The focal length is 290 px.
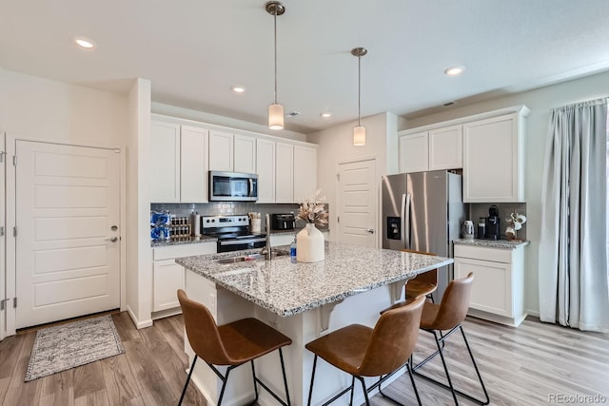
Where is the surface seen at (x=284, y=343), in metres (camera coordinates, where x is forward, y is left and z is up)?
(1.58, 0.11, -0.76)

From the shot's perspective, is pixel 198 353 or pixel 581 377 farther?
pixel 581 377

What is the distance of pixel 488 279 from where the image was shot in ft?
10.7

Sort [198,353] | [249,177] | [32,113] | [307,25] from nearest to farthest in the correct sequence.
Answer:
[198,353], [307,25], [32,113], [249,177]

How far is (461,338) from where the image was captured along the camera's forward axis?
112 inches

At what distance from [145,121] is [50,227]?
5.08 ft

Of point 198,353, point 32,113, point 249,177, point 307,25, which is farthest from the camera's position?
point 249,177

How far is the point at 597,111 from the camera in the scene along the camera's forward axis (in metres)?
2.96

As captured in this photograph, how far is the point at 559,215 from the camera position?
3141 mm

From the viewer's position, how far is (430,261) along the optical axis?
84.4 inches

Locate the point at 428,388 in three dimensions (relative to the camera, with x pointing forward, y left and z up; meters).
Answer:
(2.09, -0.89, -1.33)

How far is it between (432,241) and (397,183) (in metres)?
0.88

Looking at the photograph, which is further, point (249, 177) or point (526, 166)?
point (249, 177)

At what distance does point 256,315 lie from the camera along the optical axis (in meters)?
1.97

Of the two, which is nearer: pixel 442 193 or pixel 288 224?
pixel 442 193

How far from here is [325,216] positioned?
2148 mm

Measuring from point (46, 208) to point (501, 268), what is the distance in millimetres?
4931

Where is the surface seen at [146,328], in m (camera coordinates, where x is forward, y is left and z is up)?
(3.08, 1.67, -1.32)

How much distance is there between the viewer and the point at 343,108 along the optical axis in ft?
13.3

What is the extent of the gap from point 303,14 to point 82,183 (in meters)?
3.03

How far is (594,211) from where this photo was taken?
9.72 ft

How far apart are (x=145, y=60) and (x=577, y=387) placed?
4343 millimetres

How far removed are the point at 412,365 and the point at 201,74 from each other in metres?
3.30
